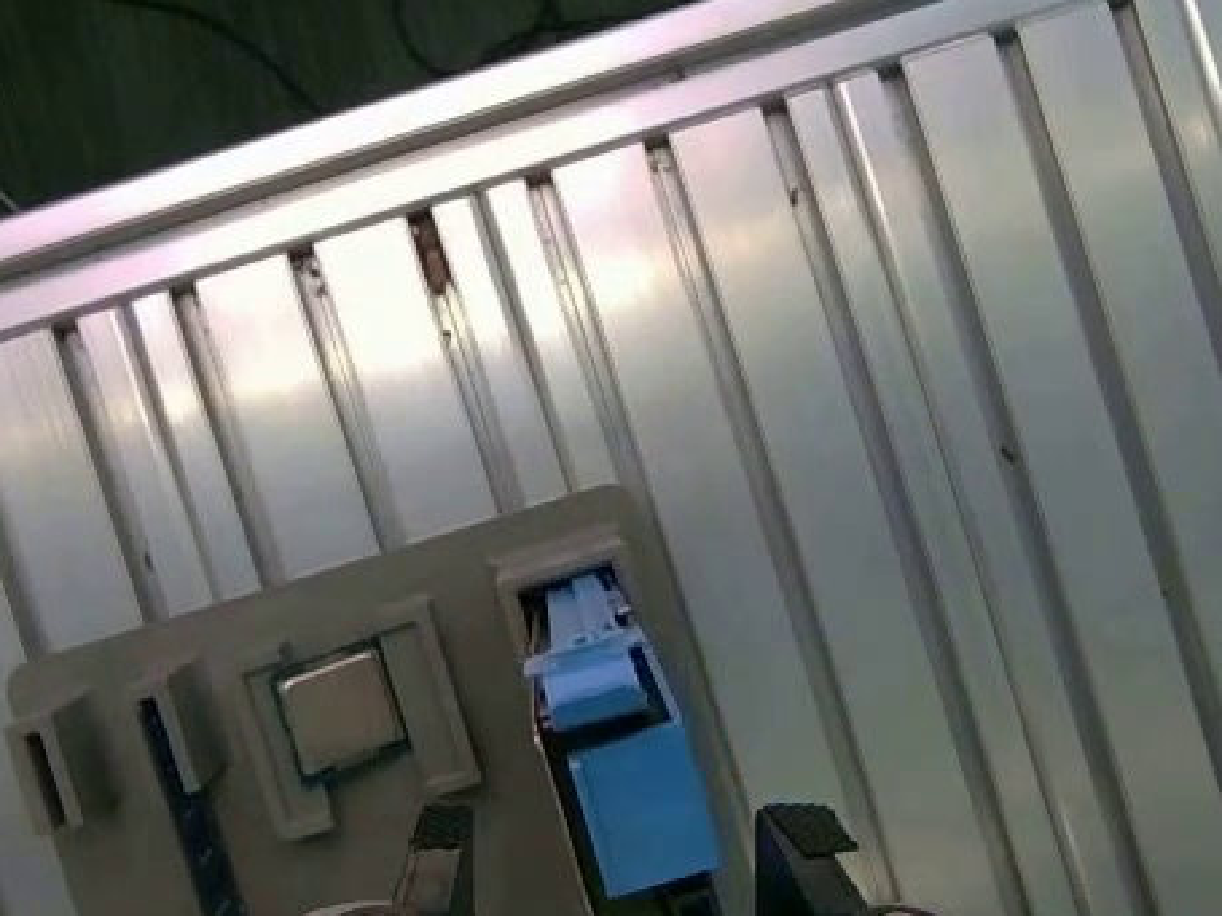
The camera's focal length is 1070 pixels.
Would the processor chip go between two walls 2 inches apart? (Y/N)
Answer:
Y
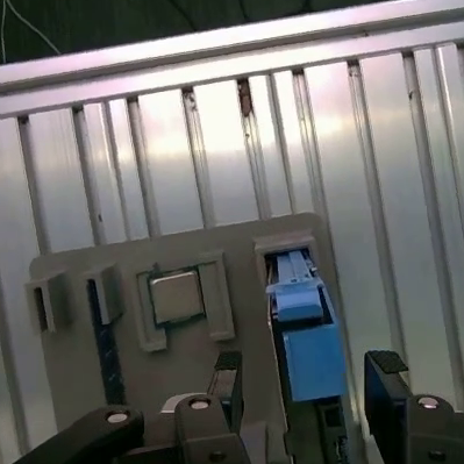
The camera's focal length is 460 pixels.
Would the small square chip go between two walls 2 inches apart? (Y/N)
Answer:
Y
